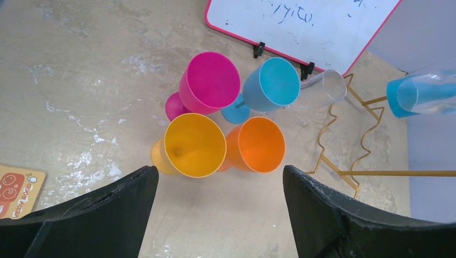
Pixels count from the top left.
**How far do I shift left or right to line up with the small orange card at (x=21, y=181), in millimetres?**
299 to the left

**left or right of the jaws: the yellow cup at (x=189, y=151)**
left

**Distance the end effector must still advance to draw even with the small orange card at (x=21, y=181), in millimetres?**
90

